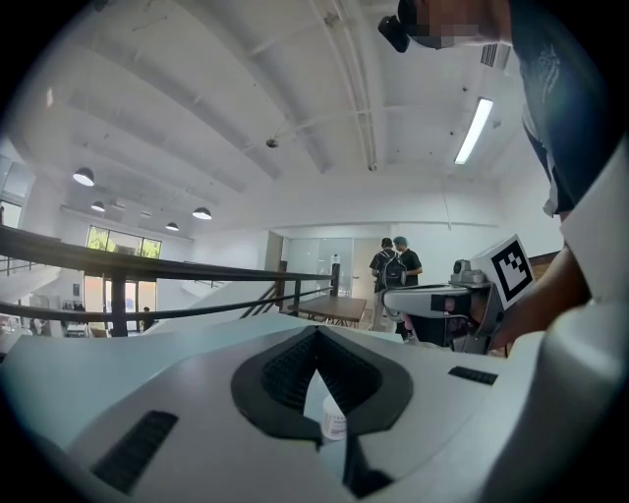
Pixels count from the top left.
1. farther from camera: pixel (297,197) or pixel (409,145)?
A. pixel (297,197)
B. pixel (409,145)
A.
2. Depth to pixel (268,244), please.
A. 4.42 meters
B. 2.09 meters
A.
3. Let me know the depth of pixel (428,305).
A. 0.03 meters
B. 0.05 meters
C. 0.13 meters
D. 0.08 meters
C.
